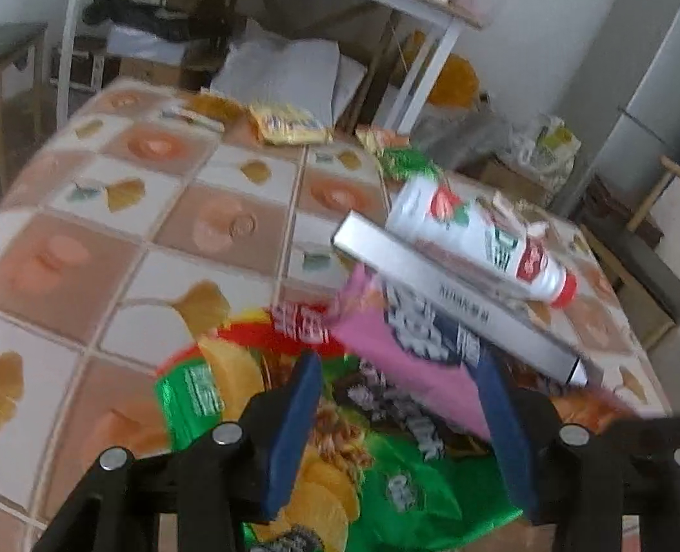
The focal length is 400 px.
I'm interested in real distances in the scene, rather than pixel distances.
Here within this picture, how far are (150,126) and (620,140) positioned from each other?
1.876m

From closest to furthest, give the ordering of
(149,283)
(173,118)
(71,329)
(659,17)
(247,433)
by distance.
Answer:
1. (247,433)
2. (71,329)
3. (149,283)
4. (173,118)
5. (659,17)

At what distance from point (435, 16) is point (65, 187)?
2.765ft

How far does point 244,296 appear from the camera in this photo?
0.269m

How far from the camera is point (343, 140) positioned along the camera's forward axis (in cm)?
52.9

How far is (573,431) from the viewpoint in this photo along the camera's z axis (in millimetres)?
71

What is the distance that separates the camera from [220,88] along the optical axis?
4.026 feet

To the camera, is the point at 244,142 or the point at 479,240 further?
the point at 244,142

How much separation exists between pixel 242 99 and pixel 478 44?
4.303ft

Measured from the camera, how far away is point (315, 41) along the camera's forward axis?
1.313m

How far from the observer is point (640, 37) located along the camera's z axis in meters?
1.220

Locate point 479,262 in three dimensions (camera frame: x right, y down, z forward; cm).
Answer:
(12.5, -1.2, 34.2)

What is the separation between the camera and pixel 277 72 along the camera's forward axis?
1.325 metres

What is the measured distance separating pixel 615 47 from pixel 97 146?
87.04 inches

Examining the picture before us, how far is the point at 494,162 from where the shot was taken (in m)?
1.442

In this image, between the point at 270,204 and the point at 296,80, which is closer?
the point at 270,204

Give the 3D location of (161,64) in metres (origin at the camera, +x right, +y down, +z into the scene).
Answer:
(-0.584, -0.646, 1.032)

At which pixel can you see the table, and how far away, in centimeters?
[91,242], 24.8 centimeters
